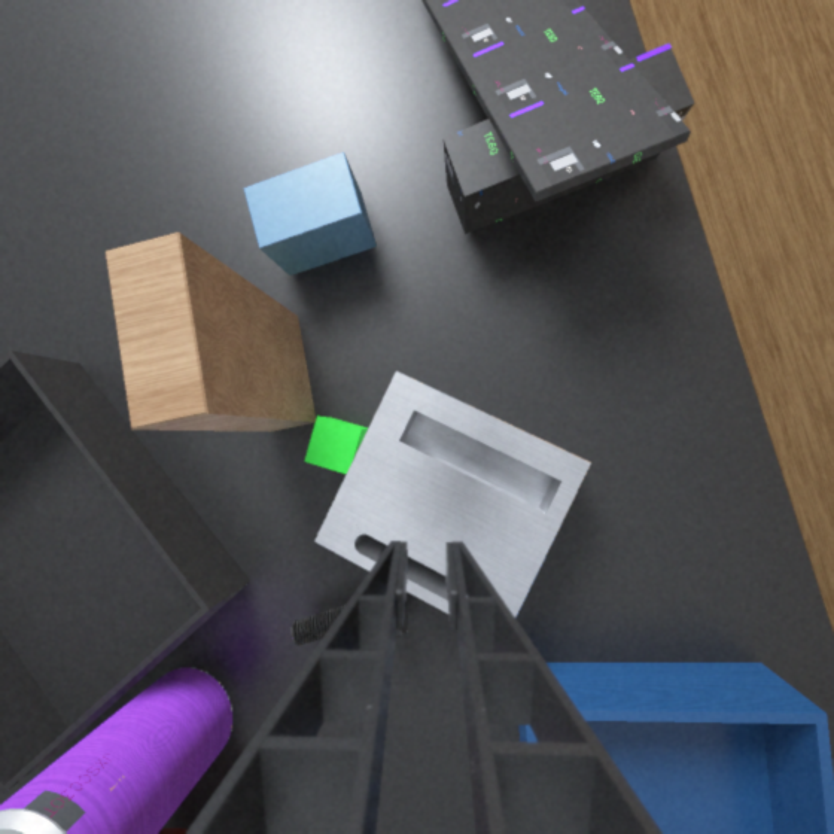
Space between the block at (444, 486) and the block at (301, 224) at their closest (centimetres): 9.8 cm
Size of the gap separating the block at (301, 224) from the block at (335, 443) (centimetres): 10.8 cm
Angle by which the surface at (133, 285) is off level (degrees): 0°
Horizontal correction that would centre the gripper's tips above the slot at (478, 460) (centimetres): 2.6 cm
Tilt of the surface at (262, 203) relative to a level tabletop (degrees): 0°
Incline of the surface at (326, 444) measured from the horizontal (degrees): 0°
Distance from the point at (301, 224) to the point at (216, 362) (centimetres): 12.0 cm
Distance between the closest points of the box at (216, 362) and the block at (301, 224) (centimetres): 3.0 cm
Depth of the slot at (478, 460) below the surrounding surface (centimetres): 2.3 cm
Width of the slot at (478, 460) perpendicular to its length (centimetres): 2.1 cm
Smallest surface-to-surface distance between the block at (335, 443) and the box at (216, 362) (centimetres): 1.0 cm
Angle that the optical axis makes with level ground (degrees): 83°
